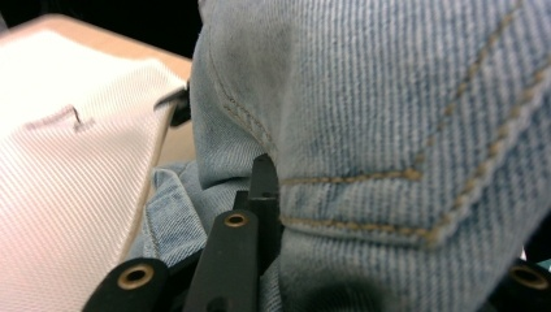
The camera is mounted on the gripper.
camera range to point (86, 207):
25.6 centimetres
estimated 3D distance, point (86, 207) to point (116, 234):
4.2 centimetres
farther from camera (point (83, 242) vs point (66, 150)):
point (66, 150)
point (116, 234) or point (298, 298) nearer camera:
point (298, 298)
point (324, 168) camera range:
6.1 centimetres
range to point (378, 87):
5.4 centimetres
